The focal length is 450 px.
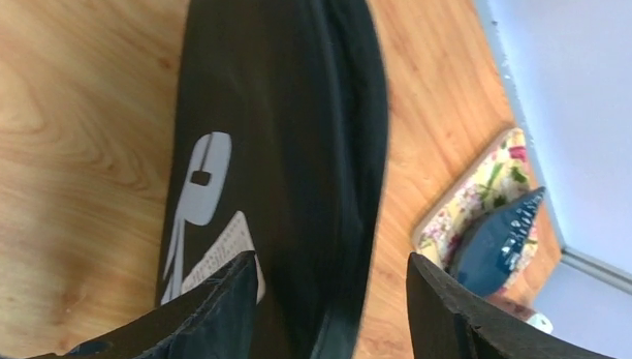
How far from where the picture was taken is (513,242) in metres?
0.614

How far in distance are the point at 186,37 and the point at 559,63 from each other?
39.4 cm

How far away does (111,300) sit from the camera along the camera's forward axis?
0.317m

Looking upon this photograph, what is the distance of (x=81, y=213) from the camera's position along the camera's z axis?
0.286 metres

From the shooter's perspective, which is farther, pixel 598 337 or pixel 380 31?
pixel 598 337

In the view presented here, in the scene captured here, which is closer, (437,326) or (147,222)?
(437,326)

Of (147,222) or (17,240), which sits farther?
(147,222)

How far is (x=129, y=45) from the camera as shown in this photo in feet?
0.892

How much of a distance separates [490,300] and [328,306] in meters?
0.563

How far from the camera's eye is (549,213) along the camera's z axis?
0.756 meters

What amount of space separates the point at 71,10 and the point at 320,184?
18.5 cm

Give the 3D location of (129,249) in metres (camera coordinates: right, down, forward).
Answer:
(-0.129, 0.049, 0.313)

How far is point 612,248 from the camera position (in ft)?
2.510

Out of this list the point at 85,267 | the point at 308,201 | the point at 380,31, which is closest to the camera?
the point at 308,201

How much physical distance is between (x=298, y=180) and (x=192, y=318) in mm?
89

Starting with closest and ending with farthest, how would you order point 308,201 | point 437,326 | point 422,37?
point 437,326
point 308,201
point 422,37

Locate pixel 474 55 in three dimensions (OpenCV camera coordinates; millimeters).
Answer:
(169, -131, 474)

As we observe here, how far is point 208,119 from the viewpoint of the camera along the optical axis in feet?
0.849

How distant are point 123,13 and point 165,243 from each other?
5.76 inches

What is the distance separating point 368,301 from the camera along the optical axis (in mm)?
510

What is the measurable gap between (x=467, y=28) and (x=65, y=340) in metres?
0.443

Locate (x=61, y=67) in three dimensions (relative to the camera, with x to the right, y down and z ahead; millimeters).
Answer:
(-140, -61, 255)

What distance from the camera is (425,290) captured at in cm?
11.2
